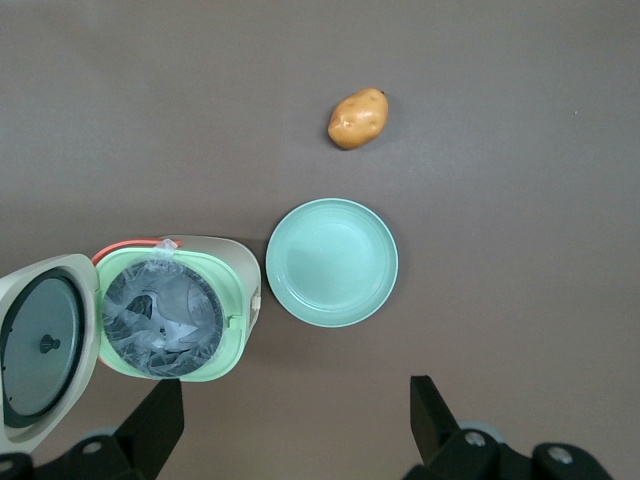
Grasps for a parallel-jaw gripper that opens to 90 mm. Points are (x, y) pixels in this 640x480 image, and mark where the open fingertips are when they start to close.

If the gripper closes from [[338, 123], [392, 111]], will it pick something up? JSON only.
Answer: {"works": false, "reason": "finger_hits_object"}

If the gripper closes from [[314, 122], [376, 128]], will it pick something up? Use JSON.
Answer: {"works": false, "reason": "finger_hits_object"}

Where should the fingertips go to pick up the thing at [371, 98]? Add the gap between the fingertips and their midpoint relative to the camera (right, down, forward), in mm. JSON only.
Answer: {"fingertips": [[344, 93], [373, 147]], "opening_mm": 87, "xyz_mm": [49, -171, 551]}

